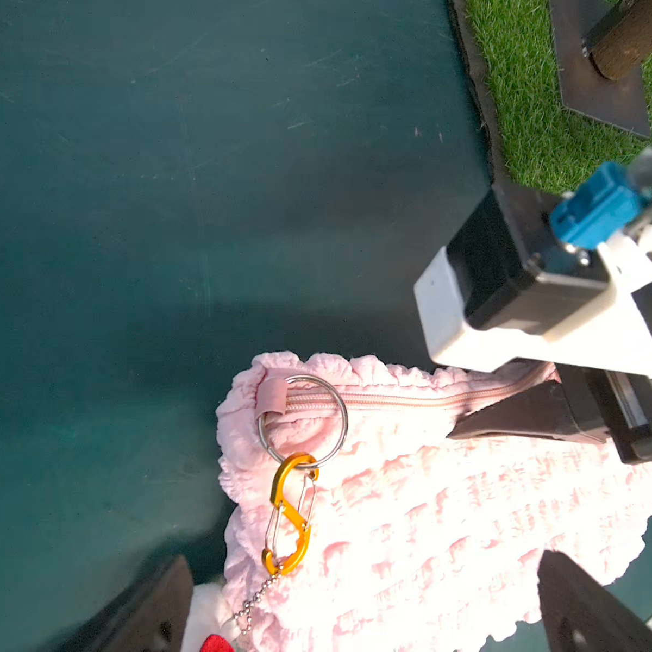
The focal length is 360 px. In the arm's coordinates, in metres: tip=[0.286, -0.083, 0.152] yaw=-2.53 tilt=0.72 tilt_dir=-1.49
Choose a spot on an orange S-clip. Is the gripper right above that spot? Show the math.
Orange S-clip: at (292, 514)
Going straight down, the gripper lands at: (297, 490)
Offset right in the image ~ -0.004 m
Offset up in the image ~ -0.009 m
Image right, in the arm's axes = (cos(yaw), sin(yaw)) = (cos(-2.53), sin(-2.53)) = (-0.819, -0.574)
Image up, in the arm's axes = (-sin(yaw), cos(yaw)) = (0.574, -0.819)
Move = offset right * image right + offset up * image up = -0.004 * (-0.819, -0.574) + (-0.009) * (0.574, -0.819) = (-0.002, 0.010) m
New position = tip + move = (0.286, -0.083) + (-0.002, 0.010) = (0.284, -0.073) m
Length of the move = sqrt((-0.002)**2 + 0.010**2) = 0.010 m
Lined up (within 0.02 m)? 0.010 < 0.02, so yes
